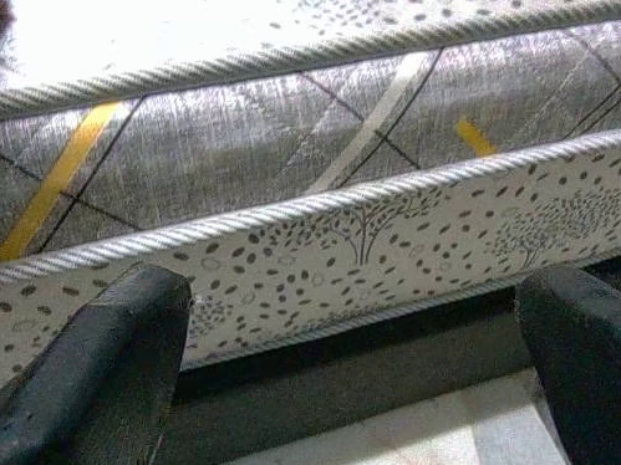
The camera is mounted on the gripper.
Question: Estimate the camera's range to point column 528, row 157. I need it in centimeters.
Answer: 28.1

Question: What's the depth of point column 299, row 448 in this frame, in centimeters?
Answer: 53.4

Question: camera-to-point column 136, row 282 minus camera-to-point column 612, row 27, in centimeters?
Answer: -18.2

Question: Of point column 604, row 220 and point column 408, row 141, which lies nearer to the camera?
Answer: point column 408, row 141

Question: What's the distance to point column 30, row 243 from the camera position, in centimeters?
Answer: 22.5

